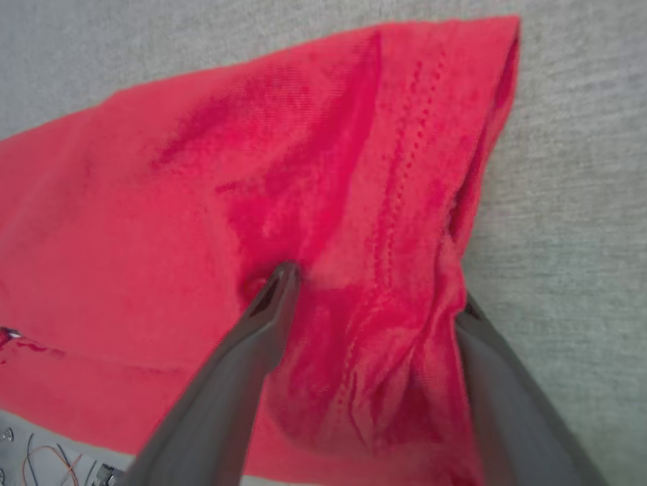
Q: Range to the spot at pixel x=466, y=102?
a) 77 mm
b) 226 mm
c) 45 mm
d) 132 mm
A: a
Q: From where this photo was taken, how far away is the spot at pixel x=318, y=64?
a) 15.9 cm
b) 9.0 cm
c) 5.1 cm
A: b
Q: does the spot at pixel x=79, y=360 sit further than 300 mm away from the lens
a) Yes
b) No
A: b
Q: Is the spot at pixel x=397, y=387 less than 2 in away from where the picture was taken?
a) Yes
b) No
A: b
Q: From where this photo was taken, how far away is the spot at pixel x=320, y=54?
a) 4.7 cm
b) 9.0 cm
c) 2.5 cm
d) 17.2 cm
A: b
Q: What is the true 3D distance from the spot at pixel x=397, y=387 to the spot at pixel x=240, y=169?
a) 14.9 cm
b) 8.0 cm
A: b
